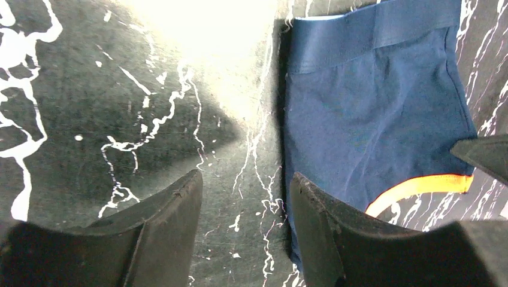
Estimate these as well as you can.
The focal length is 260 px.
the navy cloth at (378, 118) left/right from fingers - right: 104 millimeters
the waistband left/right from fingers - right: 54 millimeters
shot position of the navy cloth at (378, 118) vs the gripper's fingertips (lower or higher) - higher
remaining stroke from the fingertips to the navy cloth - 65 millimeters
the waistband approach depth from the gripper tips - 72 millimeters
